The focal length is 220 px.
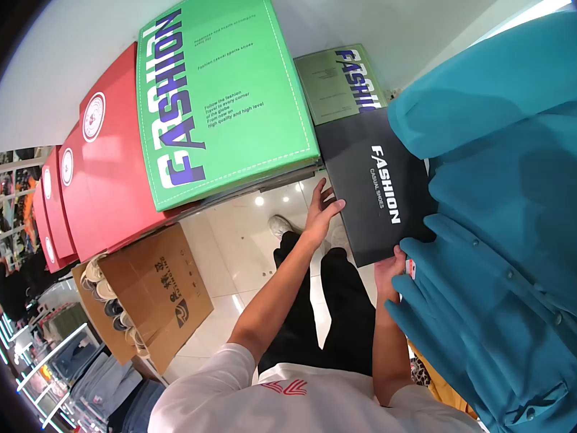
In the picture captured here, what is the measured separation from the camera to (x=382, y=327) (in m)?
0.418

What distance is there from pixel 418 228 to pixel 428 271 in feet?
0.457

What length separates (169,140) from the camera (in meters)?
0.230

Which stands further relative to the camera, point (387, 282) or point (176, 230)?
point (176, 230)

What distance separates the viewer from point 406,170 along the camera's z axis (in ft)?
1.355

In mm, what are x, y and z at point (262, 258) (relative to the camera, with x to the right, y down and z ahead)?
(-159, 255, 1334)

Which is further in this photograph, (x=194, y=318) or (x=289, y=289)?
(x=194, y=318)

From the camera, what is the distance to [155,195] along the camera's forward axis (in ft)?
0.801

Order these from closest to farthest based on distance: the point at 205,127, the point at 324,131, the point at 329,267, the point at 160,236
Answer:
the point at 205,127 < the point at 324,131 < the point at 329,267 < the point at 160,236

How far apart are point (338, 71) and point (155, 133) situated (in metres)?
0.497

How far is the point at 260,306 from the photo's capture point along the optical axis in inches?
15.62

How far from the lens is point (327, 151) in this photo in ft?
1.437

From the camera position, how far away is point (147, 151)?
0.237 m

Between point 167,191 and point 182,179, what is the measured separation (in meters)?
0.028

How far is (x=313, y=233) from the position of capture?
0.458 metres

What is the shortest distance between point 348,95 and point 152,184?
1.673 ft

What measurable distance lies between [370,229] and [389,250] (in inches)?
2.70

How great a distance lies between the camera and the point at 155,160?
23.8cm

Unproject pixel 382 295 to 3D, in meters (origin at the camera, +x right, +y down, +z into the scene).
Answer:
(0.226, 0.194, 0.481)

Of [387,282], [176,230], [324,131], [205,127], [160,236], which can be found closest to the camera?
[205,127]

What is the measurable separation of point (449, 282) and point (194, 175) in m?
0.387

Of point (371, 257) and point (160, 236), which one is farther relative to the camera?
point (160, 236)

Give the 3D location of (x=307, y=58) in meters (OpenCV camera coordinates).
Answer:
(0.042, -0.450, 0.511)
